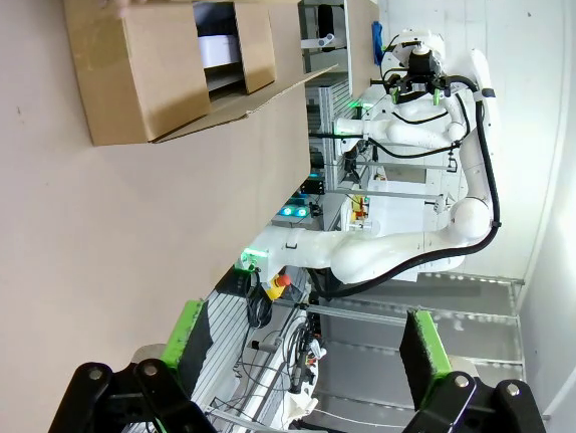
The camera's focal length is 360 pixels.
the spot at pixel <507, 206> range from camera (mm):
3170
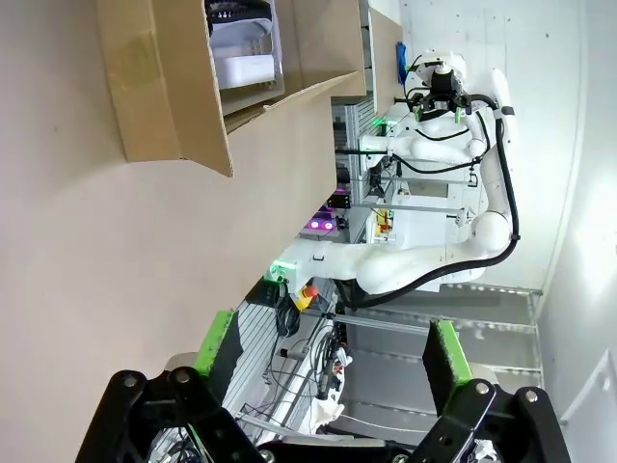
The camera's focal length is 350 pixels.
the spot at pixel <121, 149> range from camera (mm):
399
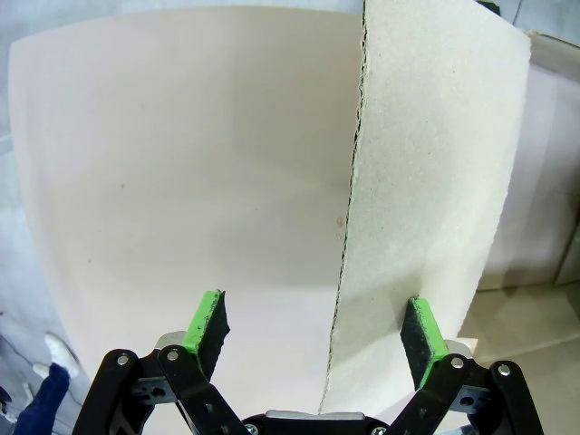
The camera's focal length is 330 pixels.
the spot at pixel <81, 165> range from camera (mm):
251
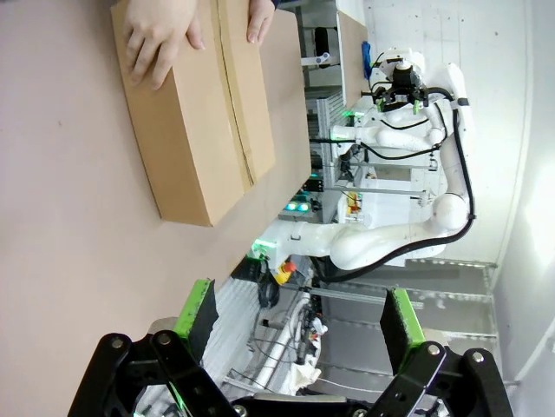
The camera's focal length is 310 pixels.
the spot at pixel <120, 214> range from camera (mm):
426
